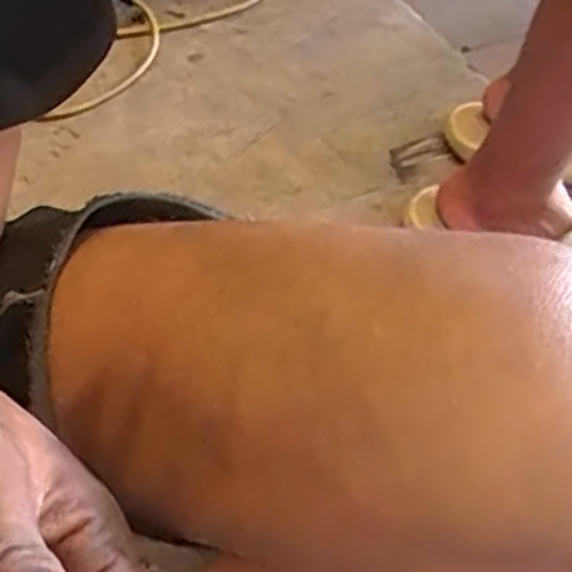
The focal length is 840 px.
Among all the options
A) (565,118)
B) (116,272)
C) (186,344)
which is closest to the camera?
(186,344)

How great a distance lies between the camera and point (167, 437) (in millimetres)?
276

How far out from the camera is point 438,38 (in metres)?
1.076

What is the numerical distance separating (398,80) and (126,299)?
0.801m

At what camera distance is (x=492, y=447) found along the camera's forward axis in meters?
0.214

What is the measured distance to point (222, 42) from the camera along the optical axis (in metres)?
1.089

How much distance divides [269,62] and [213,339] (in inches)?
33.10

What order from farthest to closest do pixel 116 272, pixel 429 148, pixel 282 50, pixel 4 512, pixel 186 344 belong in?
pixel 282 50 > pixel 429 148 > pixel 116 272 > pixel 186 344 > pixel 4 512

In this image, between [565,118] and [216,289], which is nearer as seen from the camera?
[216,289]

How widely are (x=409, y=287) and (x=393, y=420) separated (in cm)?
3.8

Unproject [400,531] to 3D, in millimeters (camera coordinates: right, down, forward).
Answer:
(30, 65, 232)

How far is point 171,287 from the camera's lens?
0.941 ft

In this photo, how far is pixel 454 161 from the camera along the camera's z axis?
37.09 inches

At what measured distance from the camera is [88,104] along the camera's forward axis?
983mm

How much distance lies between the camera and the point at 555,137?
29.85 inches

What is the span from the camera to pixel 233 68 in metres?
1.031

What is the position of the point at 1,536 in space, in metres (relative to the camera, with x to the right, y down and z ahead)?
(-0.064, 0.056, 0.185)

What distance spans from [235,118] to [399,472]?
2.562 ft

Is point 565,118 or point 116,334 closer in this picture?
point 116,334

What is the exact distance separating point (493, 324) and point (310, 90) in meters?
0.827

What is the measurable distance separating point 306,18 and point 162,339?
942 millimetres

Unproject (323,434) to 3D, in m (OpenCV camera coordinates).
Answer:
(0.010, 0.040, 0.233)

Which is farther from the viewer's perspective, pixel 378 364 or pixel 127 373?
pixel 127 373
